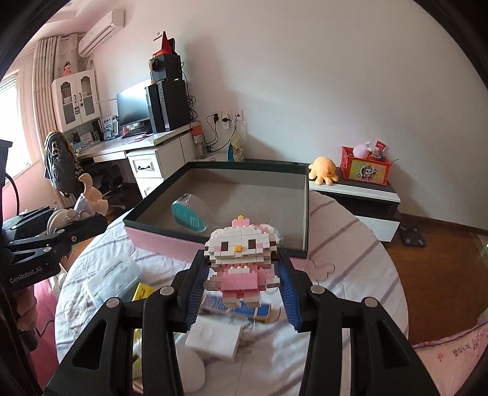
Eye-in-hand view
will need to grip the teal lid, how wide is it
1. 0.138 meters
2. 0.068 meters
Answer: 2. 0.068 meters
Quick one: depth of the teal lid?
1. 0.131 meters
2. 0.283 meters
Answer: 2. 0.283 meters
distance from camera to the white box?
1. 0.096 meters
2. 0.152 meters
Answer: 2. 0.152 meters
